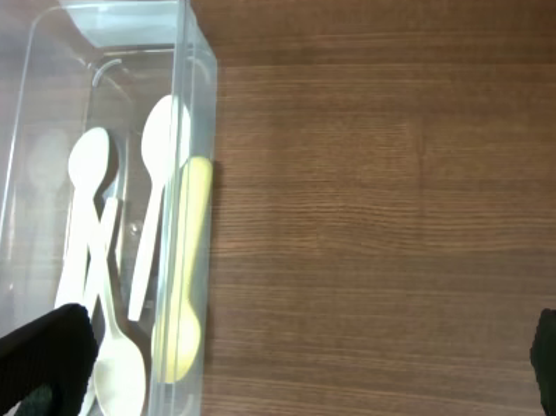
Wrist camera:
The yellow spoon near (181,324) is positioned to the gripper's left.
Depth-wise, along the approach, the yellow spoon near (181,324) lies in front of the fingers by 16.8 centimetres.
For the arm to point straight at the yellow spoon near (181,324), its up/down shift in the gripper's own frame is 16.2 centimetres down.
